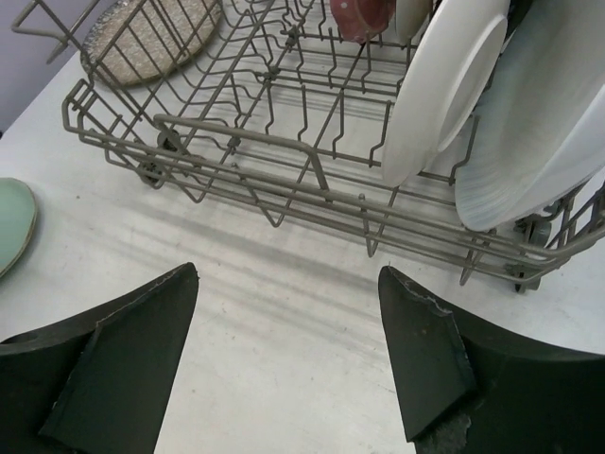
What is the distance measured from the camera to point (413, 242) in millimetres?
397

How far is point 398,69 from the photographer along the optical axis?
49.8 centimetres

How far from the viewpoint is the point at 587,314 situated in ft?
1.105

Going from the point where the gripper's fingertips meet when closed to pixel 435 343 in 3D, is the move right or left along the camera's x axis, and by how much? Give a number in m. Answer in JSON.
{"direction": "right", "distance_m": 0.038}

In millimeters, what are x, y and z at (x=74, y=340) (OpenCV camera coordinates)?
(-45, 21, 72)

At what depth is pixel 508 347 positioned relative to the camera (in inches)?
2.68

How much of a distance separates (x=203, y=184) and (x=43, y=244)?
0.261 meters

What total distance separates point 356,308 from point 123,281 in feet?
0.959

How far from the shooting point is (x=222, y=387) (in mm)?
380

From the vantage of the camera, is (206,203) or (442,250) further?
(206,203)

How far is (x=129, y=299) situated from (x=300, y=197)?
0.209 metres

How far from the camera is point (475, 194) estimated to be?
28.9 centimetres

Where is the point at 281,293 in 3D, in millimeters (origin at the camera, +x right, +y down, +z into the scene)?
(-24, 68, 411)

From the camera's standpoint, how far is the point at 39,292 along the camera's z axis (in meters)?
0.483

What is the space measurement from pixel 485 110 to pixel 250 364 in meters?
0.352

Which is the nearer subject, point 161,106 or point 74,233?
point 74,233

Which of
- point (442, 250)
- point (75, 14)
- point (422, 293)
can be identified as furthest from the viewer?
point (75, 14)

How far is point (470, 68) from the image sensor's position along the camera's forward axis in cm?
26.6

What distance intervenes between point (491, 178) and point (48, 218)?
57.7cm

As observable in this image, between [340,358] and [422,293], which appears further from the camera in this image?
[340,358]

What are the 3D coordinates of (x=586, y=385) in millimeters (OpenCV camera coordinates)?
(35, 19, 45)

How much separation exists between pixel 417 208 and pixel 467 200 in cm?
12.9

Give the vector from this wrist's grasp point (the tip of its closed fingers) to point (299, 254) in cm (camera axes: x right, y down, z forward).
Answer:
(0.2, 0.9, 27.6)

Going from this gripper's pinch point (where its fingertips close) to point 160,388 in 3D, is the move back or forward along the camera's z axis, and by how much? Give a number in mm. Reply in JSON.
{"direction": "back", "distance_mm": 38}

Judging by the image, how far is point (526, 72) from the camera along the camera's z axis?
339 mm

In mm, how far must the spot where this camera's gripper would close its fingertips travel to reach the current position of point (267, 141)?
119

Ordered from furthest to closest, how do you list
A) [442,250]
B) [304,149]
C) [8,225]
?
1. [8,225]
2. [442,250]
3. [304,149]
